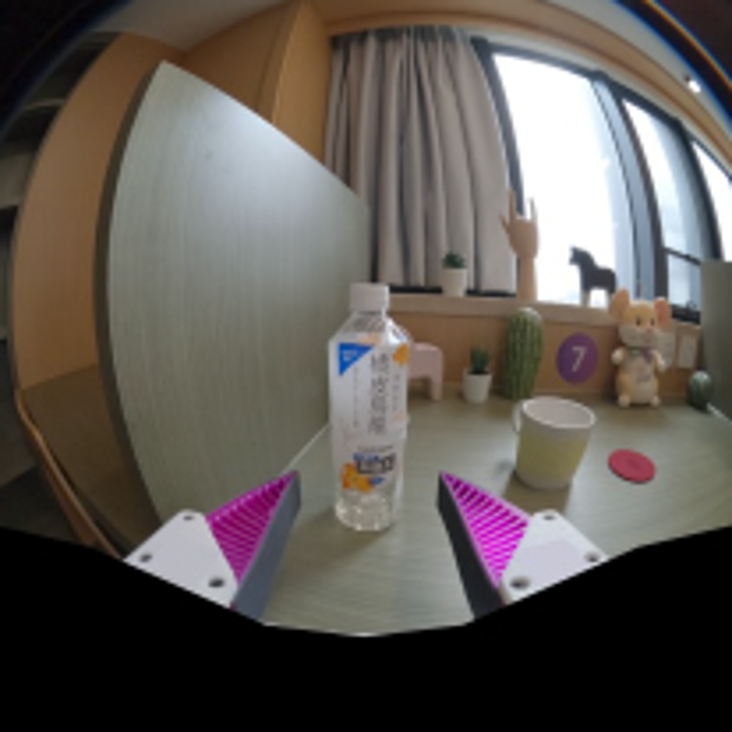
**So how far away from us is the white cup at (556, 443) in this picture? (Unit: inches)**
About 11 inches

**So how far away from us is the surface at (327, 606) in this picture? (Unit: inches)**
About 7 inches

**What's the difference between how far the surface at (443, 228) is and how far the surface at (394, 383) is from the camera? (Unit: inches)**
About 24 inches

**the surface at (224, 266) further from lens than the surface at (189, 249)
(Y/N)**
Y

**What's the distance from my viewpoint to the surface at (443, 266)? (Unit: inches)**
About 26 inches

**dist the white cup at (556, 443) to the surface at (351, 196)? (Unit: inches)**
About 21 inches

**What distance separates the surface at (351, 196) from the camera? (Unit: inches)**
About 21 inches

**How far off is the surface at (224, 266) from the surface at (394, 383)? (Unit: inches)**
About 7 inches

